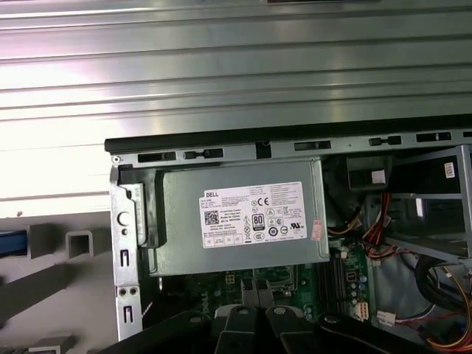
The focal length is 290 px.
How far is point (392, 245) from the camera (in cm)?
33.8
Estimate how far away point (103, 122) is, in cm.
37.5
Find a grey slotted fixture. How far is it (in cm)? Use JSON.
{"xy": [52, 243], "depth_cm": 35.8}
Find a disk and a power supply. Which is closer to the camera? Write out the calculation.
Disk: pixel (12, 243), depth: about 30.4 cm
Power supply: pixel (236, 220), depth: about 21.6 cm
Comparison: 21.6 < 30.4
Closer to the camera: power supply
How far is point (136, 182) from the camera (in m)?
0.204
